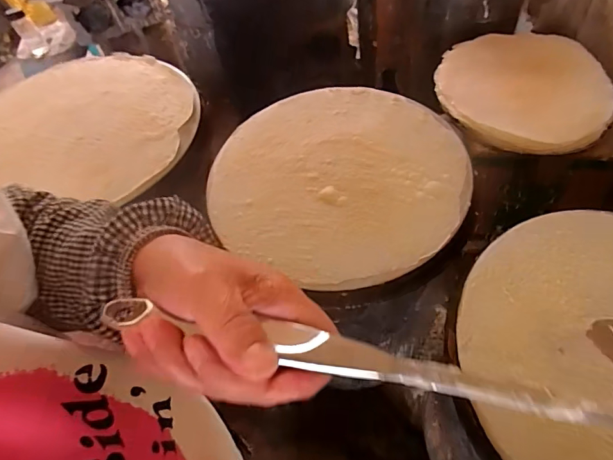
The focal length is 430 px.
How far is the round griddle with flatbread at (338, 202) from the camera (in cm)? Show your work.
Opposite edges: (205, 189), (473, 189)
Physical size ≈ 40.1 cm
Apparent size = 473 - 205 = 268 px
Distance = focal length × physical size / apparent size = 430 × 40.1 / 268 = 64.3 cm
